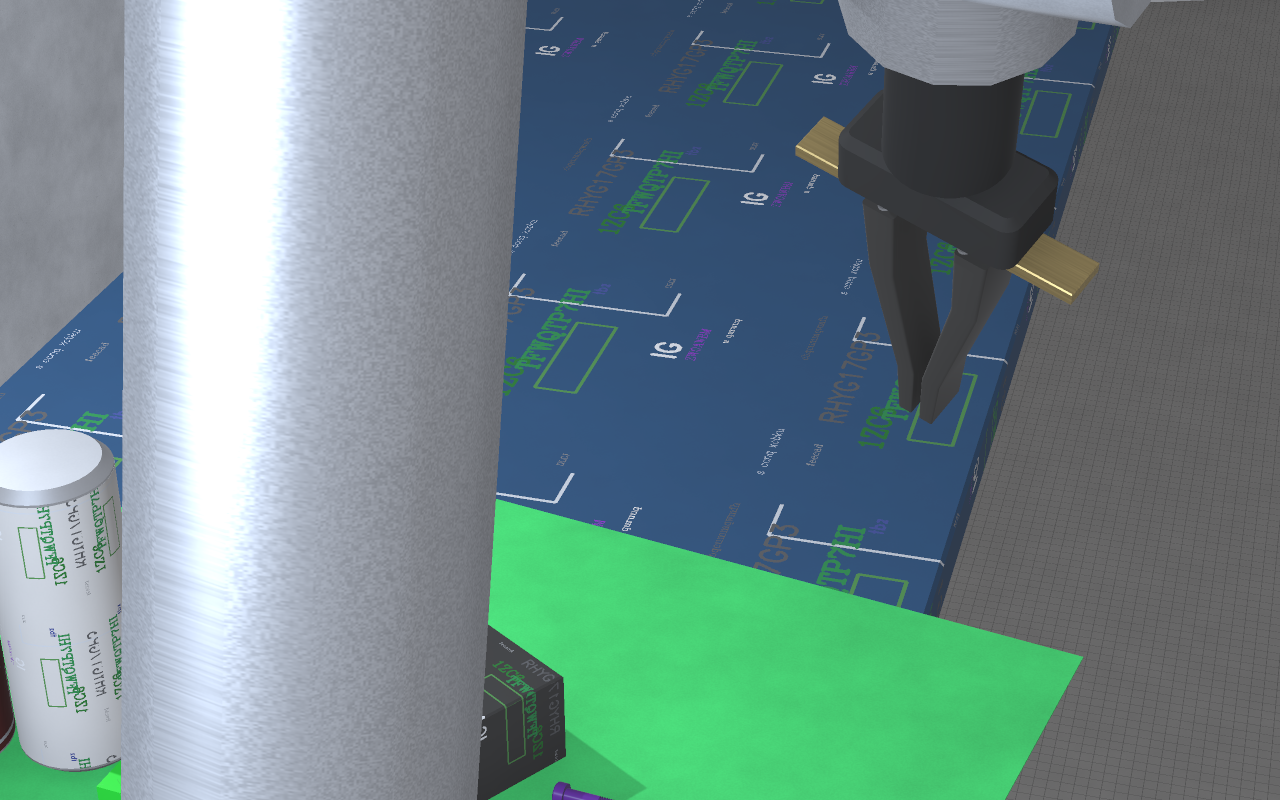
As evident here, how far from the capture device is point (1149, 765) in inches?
93.10

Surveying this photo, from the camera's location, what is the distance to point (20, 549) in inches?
34.22

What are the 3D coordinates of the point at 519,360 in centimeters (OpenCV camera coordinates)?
(-6.4, -2.1, 122.0)

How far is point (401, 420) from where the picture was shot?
447mm

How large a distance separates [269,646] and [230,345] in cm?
6.3

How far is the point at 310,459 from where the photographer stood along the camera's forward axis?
443mm

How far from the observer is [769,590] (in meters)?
1.034

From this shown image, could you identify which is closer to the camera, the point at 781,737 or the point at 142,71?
the point at 142,71

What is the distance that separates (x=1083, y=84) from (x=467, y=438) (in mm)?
1151

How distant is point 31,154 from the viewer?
5.122ft

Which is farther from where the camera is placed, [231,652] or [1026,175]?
[1026,175]

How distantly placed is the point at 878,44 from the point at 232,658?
342mm

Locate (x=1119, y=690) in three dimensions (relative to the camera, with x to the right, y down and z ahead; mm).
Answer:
(515, 312, 2474)

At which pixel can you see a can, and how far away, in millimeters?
(62, 597), 881 millimeters

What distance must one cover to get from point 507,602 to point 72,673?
0.682 ft

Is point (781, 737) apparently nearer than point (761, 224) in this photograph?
Yes

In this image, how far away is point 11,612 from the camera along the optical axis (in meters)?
0.888

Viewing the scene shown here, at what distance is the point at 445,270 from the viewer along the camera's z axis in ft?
1.455
